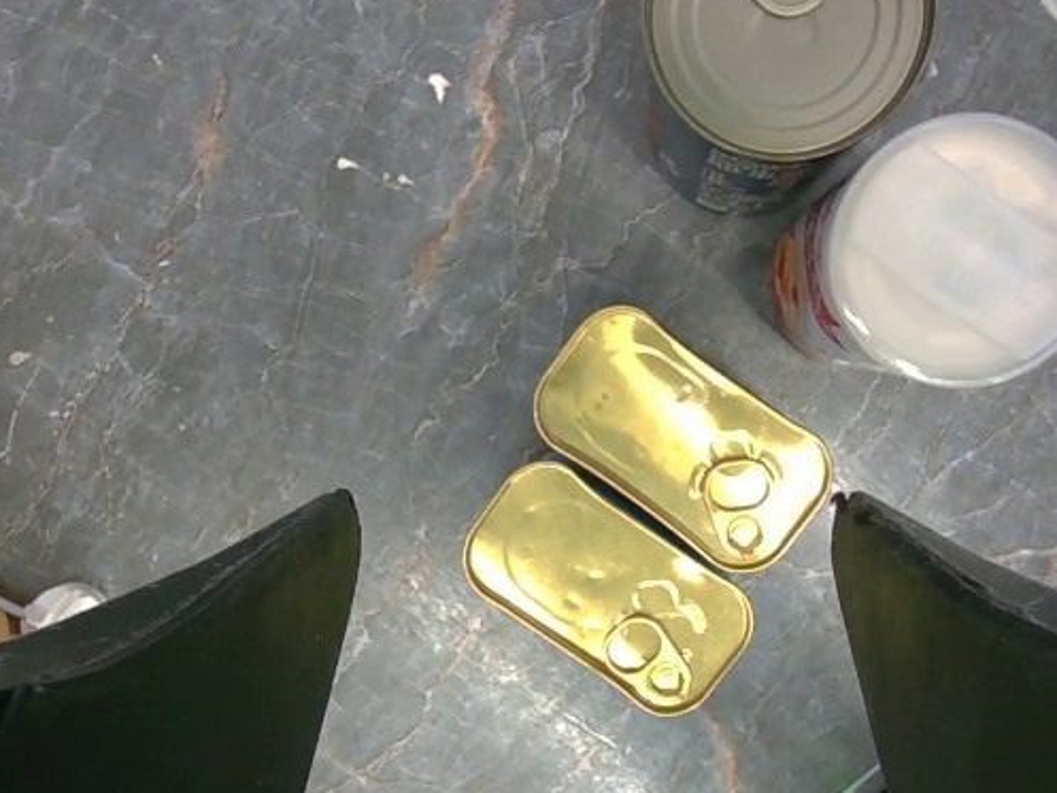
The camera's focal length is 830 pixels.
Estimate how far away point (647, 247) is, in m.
0.323
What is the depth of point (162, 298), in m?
0.336
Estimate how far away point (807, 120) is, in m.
0.214
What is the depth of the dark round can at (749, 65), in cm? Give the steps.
True size ≈ 6.9 cm
Edge pixels: (651, 65), (921, 65)
Size in pixels = 921 - 651 = 270 px
Depth = focal length · true size / size in pixels = 830 · 6.9 / 270 = 21.2 cm
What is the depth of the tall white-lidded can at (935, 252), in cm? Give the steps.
True size ≈ 6.4 cm
Edge pixels: (863, 167), (1033, 367)
Size in pixels = √((1033 - 863)² + (367 - 167)²) = 262 px
Depth = focal length · true size / size in pixels = 830 · 6.4 / 262 = 20.3 cm
